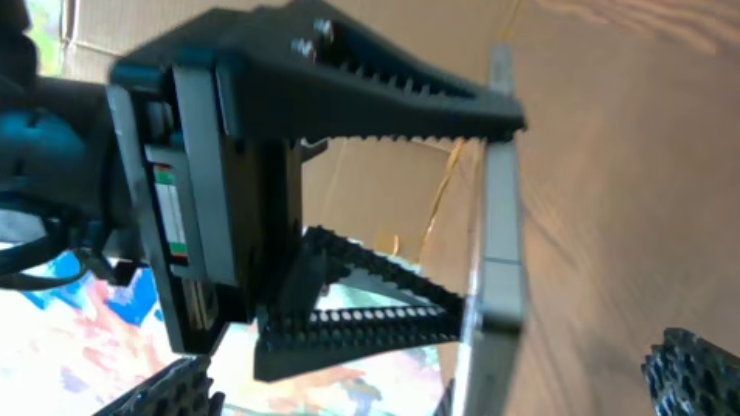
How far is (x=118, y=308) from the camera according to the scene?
1.005 metres

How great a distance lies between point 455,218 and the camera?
2.428 feet

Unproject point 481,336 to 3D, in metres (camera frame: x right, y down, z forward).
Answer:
(0.019, 0.022, 0.085)

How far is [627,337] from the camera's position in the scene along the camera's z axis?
1.034ft

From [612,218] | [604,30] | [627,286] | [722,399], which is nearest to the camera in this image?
[722,399]

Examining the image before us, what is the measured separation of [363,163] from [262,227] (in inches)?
25.39

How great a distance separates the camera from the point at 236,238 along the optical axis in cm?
14.2

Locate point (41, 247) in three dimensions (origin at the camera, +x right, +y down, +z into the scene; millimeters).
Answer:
(-94, 11, 152)

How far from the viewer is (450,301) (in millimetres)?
186

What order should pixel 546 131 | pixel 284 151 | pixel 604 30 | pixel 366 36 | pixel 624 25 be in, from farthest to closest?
pixel 546 131 → pixel 604 30 → pixel 624 25 → pixel 284 151 → pixel 366 36

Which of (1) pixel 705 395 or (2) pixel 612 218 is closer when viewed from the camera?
(1) pixel 705 395

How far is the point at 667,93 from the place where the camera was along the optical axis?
13.07 inches

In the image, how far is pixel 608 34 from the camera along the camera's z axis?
431 millimetres

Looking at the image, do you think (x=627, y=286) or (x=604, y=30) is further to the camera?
(x=604, y=30)

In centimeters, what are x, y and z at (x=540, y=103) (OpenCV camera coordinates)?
(18.8, -11.5, 53.9)

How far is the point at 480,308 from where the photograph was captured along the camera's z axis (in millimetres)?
86

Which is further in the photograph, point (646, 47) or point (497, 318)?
point (646, 47)

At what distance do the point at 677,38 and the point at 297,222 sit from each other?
0.306m

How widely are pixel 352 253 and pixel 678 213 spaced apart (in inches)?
8.56

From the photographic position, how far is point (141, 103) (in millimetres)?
122

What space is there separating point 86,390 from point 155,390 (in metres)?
1.201

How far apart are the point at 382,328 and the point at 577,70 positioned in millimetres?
399

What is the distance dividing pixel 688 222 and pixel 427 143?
534 millimetres
